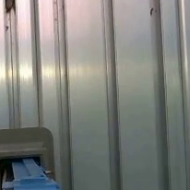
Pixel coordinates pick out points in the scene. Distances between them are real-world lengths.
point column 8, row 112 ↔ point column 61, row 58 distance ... 0.062 meters
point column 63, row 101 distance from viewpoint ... 0.302 meters
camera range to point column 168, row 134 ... 0.319 meters
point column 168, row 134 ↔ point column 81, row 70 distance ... 0.089 meters
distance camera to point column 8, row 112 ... 0.289 meters
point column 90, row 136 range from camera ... 0.304 meters
